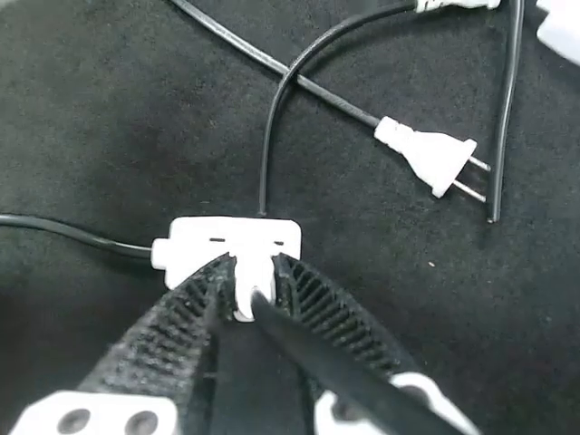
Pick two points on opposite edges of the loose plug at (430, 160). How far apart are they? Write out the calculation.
Physical span ≈ 2.1 cm
Edges: (425, 182), (438, 132)
Span in pixels = √((438 - 425)² + (182 - 132)²) = 52 px
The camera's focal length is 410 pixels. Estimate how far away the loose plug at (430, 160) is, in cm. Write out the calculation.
Distance = focal length × physical span / span in pixels = 410 × 2.1 / 52 = 16.6 cm
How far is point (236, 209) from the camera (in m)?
0.18
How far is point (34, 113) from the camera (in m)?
0.19
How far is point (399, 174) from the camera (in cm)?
17.8
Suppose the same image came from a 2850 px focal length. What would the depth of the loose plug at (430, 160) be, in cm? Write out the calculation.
Distance = focal length × physical span / span in pixels = 2850 × 2.1 / 52 = 115.1 cm
